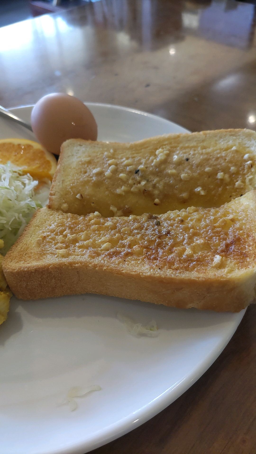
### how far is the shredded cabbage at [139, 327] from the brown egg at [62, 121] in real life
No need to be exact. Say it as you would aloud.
Sixteen centimetres.

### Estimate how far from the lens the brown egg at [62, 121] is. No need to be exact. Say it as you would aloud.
Twenty-seven centimetres.

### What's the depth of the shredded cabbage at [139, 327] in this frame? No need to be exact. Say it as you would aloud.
Nineteen centimetres.

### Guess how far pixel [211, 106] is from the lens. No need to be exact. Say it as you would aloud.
Thirty-four centimetres.

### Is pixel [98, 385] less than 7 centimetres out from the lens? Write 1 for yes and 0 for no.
0

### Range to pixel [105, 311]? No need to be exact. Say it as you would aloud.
Twenty centimetres.

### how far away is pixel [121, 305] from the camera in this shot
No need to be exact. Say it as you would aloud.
Twenty centimetres.

